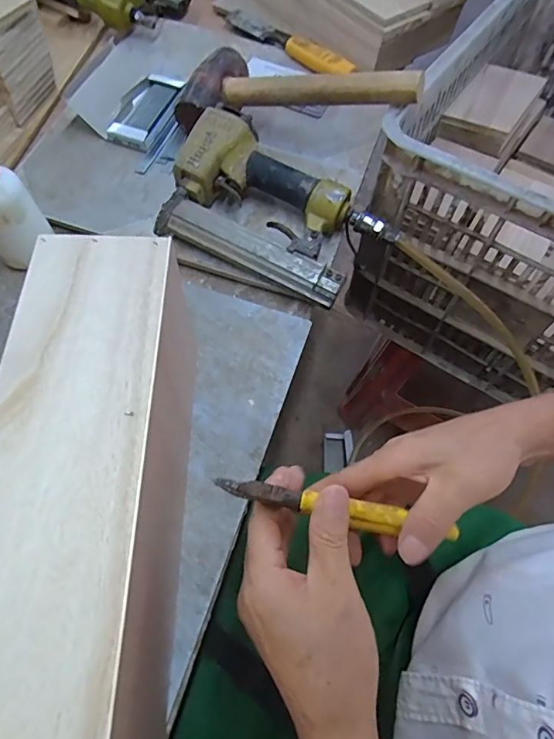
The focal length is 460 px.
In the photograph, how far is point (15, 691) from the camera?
20.1 centimetres

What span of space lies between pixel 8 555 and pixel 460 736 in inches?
10.85

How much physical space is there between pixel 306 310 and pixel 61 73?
48.8 cm

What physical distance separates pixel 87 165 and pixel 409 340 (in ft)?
1.644

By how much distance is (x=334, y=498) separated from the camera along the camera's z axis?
26.2cm

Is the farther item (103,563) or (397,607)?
(397,607)

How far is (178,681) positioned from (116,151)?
0.571 m

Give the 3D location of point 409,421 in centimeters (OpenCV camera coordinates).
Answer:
(29.3, 11.5, 101.7)

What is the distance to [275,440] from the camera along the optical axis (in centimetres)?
106.0

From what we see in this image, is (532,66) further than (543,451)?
Yes

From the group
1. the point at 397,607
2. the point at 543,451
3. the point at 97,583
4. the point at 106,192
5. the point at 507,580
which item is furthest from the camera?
the point at 106,192

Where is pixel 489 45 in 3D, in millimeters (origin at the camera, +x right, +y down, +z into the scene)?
(286, -437, 625)

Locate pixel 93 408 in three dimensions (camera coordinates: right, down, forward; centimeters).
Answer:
(-10.5, 2.2, 26.2)

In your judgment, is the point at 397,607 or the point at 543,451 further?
the point at 397,607

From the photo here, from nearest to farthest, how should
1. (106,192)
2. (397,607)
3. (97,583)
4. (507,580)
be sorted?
(97,583), (507,580), (397,607), (106,192)

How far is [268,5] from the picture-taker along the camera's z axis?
71.7cm

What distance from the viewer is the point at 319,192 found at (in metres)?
0.497

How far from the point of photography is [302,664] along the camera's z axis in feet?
0.737

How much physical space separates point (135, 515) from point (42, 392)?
0.302ft

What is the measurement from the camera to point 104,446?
0.825ft

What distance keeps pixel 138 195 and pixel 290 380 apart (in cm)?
29.7

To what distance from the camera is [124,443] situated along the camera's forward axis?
0.253m

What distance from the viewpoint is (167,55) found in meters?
0.655
